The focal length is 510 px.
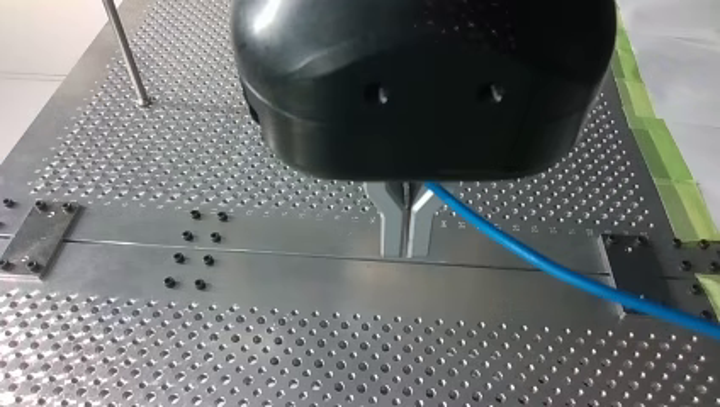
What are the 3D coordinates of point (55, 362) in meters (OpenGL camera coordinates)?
(-0.277, -0.127, -0.461)

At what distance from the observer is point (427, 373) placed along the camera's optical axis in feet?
1.54

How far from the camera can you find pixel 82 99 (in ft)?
2.32

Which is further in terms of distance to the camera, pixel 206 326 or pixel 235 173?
pixel 235 173

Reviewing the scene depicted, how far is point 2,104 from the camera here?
68.97 inches

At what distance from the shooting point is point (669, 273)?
21.15 inches

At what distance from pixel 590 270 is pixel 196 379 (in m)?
0.40

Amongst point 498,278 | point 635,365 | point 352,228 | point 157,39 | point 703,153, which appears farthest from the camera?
point 157,39

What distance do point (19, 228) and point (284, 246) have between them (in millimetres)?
286

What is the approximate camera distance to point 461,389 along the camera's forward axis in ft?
1.49

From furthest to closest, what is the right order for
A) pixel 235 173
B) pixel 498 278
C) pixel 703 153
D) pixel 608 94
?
1. pixel 608 94
2. pixel 703 153
3. pixel 235 173
4. pixel 498 278

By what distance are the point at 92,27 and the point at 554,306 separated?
1.73m

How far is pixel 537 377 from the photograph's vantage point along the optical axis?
46.2 centimetres

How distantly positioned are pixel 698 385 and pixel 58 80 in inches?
81.24

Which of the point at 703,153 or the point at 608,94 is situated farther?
the point at 608,94

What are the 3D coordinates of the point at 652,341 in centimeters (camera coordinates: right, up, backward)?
(27.0, -11.5, -48.7)

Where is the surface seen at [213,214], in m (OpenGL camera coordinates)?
(-0.171, 0.006, -0.577)

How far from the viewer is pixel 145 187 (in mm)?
603

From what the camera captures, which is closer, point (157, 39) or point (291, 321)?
point (291, 321)

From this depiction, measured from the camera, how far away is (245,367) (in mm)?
462

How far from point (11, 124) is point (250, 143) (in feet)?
4.78

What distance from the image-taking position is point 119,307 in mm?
499

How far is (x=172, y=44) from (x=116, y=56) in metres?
0.08
